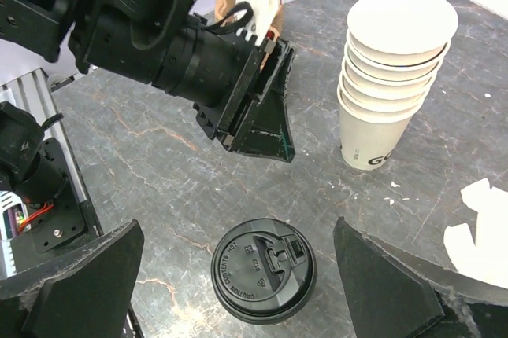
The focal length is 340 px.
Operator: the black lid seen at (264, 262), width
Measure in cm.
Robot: 8.6cm
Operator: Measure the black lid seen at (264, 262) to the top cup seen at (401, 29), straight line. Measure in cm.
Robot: 22.6cm
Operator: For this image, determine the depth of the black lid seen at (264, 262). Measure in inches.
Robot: 11.1in
